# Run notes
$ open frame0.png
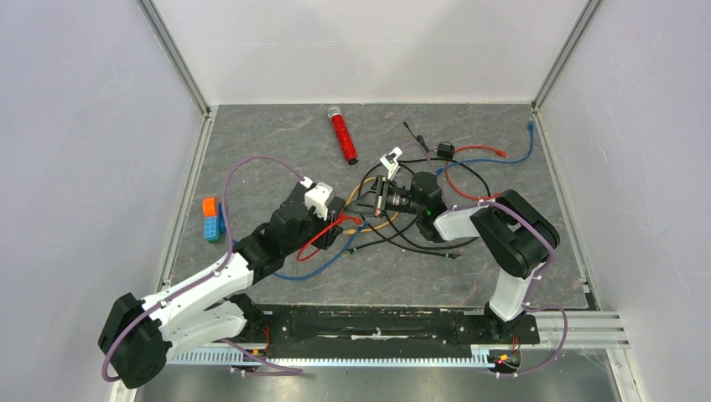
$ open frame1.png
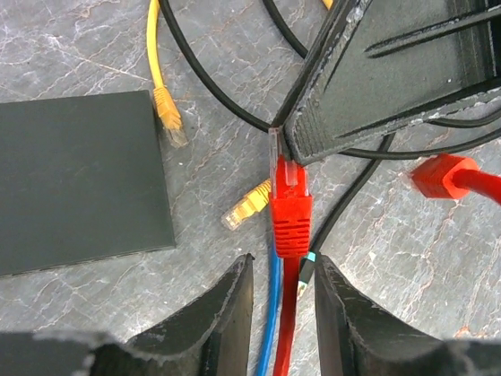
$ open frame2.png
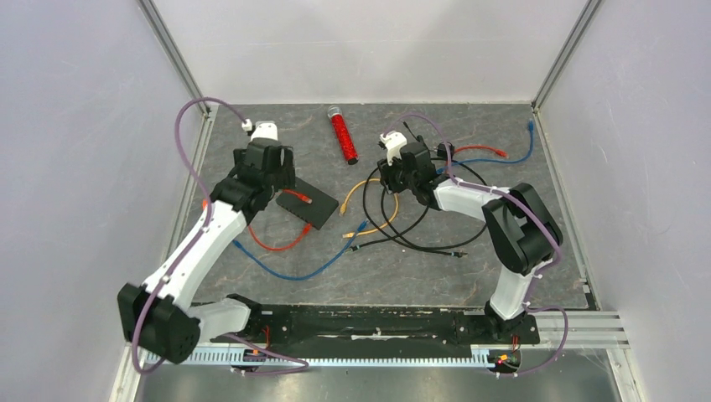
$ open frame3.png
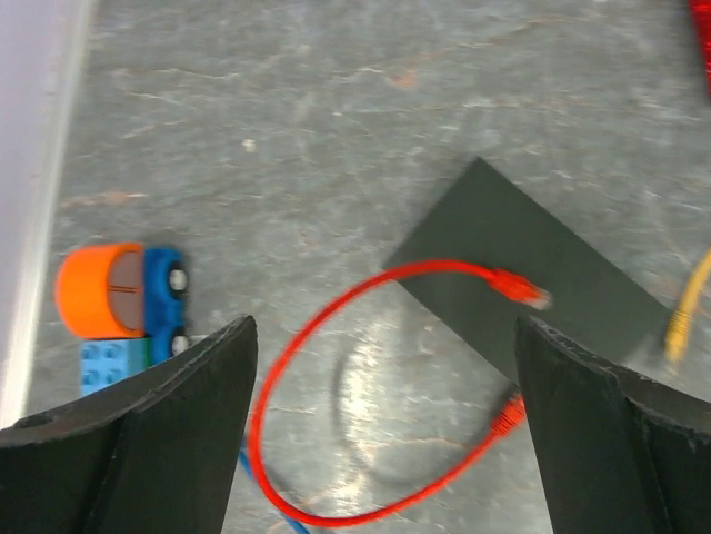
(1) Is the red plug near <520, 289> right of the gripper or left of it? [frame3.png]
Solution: Right
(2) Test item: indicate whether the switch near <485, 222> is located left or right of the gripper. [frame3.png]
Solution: Right
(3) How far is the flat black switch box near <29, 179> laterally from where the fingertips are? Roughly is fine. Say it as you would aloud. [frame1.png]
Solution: Six inches left
